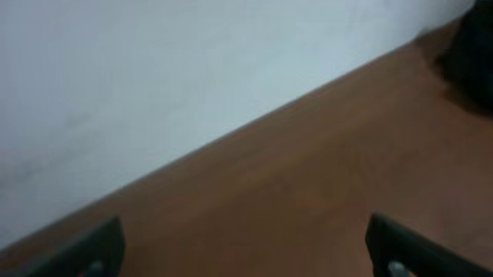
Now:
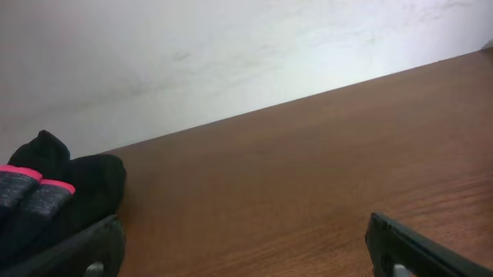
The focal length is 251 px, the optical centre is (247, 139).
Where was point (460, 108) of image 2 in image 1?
[410, 139]
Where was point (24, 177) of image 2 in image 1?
out of view
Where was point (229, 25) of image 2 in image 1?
[137, 67]
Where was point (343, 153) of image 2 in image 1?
[307, 228]
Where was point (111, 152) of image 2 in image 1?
[18, 248]
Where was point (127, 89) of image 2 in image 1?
[11, 174]
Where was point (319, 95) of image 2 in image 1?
[263, 117]
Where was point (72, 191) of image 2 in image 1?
out of view
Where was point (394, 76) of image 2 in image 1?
[338, 82]
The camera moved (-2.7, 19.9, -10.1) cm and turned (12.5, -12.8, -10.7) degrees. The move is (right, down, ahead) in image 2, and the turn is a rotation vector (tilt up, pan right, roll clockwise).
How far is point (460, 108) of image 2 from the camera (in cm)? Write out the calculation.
Match in image 1: (410, 139)
Lens distortion: small
With the camera's turn undone = (410, 139) rotated by (-12.5, 12.8, 10.7) degrees = (505, 245)
Shift in y = 245 - 108 = 137 px
Pixels from centre = 245 - 139 = 106 px
Depth = (focal length * move down - pixels from centre * move ahead) / shift = (251 * 19.9 - 106 * (-10.1)) / 137 = (4994.9 - (-1070.6)) / 137 = 6065.5 / 137 = 44.3 cm
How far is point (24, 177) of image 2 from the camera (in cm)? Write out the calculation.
Match in image 1: out of view, so can't triangulate
Depth ~ 29.3 cm
